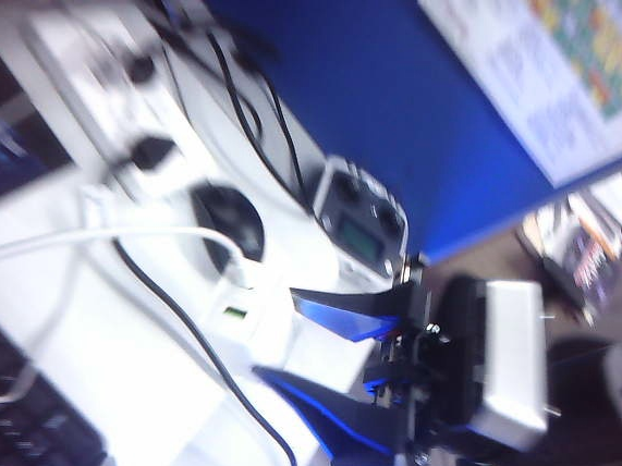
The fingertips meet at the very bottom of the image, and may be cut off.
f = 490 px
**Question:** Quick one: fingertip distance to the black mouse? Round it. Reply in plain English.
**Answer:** I estimate 16 inches.

